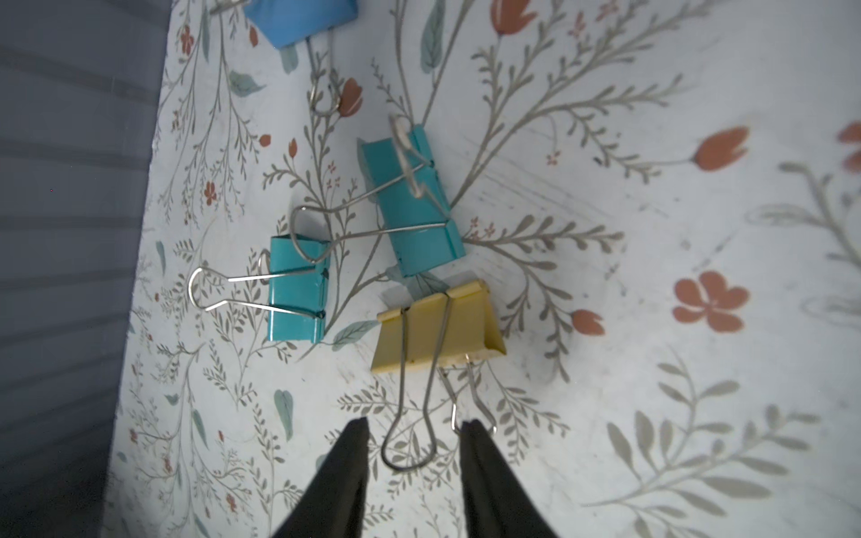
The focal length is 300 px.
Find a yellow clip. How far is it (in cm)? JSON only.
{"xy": [473, 335], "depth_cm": 10.4}
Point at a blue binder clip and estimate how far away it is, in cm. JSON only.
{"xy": [297, 294], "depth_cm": 15.1}
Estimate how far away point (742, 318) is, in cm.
8.3
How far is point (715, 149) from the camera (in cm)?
8.2
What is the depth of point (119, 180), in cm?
26.3
